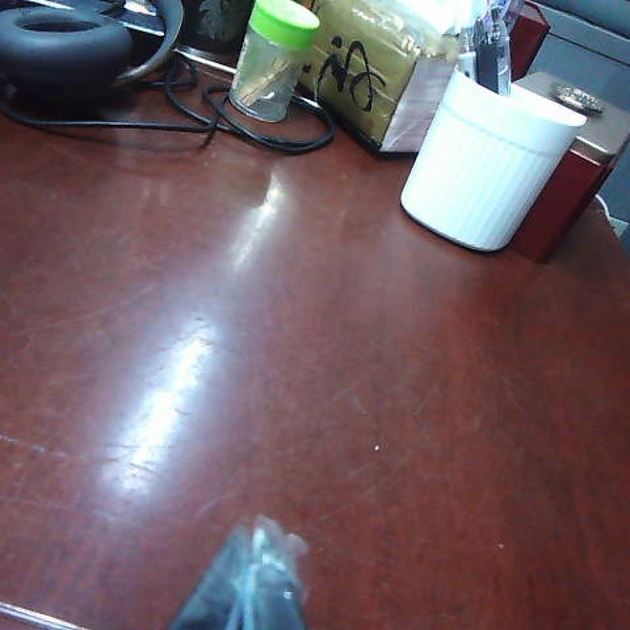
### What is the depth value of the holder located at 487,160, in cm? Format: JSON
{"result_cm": 38}

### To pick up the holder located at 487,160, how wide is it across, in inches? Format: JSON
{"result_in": 3}

